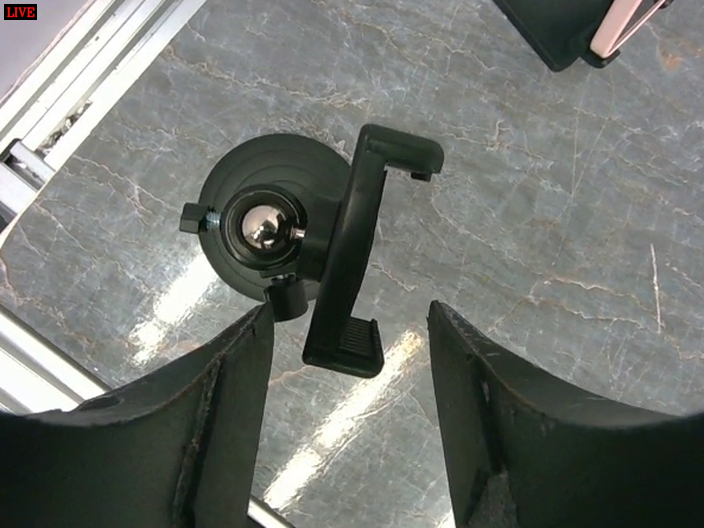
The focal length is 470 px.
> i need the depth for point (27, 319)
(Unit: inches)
12.1 inches
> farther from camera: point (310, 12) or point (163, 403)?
Point (310, 12)
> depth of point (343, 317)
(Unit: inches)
5.3 inches
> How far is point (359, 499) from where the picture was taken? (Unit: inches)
13.5 inches
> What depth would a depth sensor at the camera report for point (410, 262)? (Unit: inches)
12.9 inches
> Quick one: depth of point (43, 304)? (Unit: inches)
12.1 inches
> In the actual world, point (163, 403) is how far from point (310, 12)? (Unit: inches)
11.6 inches
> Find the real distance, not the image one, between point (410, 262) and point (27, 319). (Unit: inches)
10.2 inches
